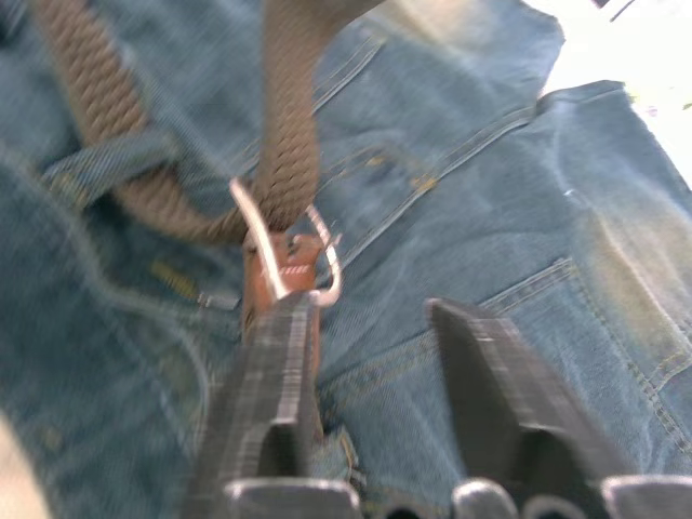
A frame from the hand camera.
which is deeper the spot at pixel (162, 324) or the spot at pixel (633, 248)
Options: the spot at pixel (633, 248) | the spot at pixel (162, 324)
the spot at pixel (633, 248)
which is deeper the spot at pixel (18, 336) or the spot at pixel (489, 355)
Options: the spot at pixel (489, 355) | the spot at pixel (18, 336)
the spot at pixel (18, 336)
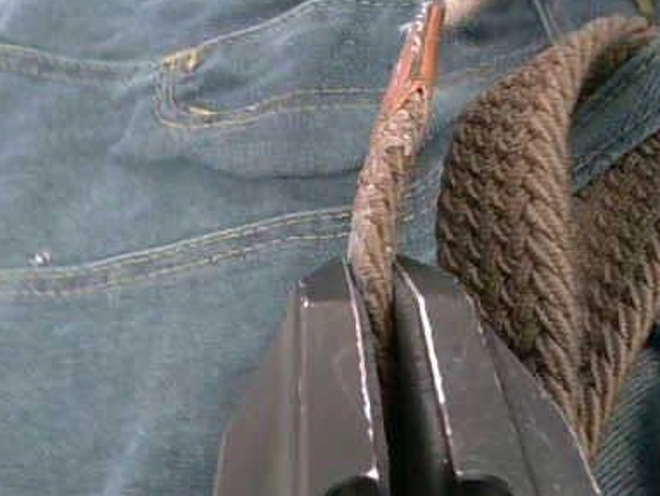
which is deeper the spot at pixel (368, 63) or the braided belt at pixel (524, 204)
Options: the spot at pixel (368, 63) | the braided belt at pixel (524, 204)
the spot at pixel (368, 63)
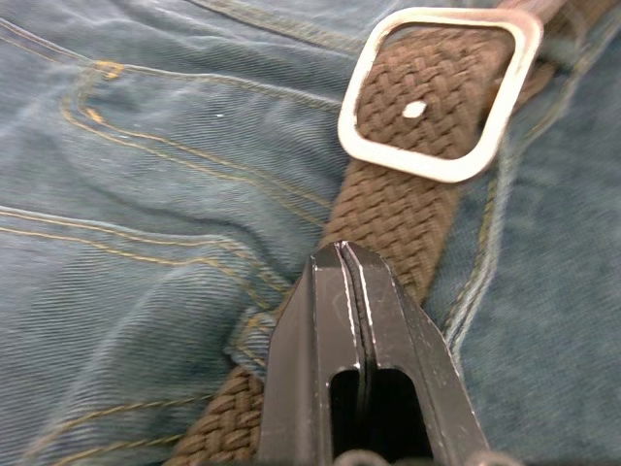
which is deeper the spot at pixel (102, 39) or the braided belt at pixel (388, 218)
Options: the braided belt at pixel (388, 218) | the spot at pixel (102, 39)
the spot at pixel (102, 39)
